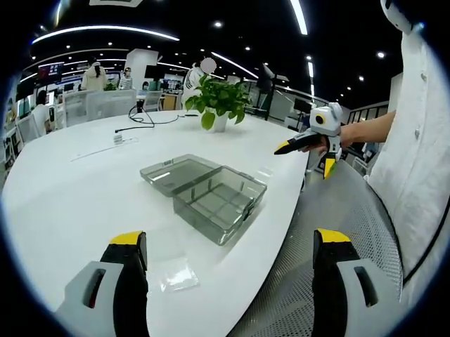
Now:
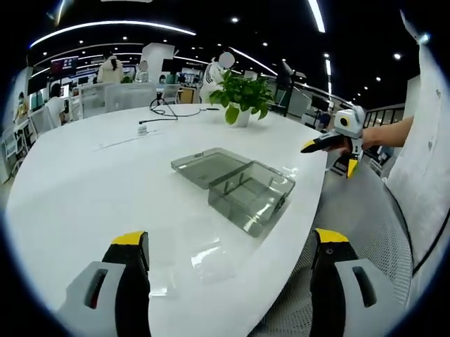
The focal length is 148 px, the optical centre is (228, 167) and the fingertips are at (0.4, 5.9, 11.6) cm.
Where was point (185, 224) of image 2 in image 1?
[152, 232]
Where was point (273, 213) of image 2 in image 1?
[241, 219]
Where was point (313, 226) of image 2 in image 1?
[289, 231]
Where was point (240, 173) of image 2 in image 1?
[209, 179]
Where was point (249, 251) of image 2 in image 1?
[215, 260]
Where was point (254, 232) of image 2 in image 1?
[220, 240]
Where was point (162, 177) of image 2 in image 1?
[131, 186]
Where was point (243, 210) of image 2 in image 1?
[209, 218]
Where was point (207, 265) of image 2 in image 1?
[171, 275]
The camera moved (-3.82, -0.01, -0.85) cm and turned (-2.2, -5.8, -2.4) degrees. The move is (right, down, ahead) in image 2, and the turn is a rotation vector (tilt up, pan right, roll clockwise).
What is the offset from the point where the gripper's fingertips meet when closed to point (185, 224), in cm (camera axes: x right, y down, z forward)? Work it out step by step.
Match in image 1: (152, 232)
Lens distortion: too large to triangulate
Estimated depth ≈ 22.4 cm
Right of the camera ≈ -7.0 cm
Down from the camera ≈ 9.3 cm
Offset = (right, down, depth) − fingertips = (-7.0, 9.3, 22.4) − (0.4, 5.9, 11.6) = (-7.4, 3.4, 10.8) cm
Between the fingers? no
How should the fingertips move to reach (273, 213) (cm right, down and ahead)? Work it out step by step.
Match in image 1: (241, 219)
Lens distortion: too large to triangulate
Estimated depth ≈ 22.5 cm
Right of the camera ≈ 7.2 cm
Down from the camera ≈ 7.3 cm
Offset = (right, down, depth) − fingertips = (7.2, 7.3, 22.5) − (0.4, 5.9, 11.6) = (6.8, 1.4, 10.9) cm
Between the fingers? no
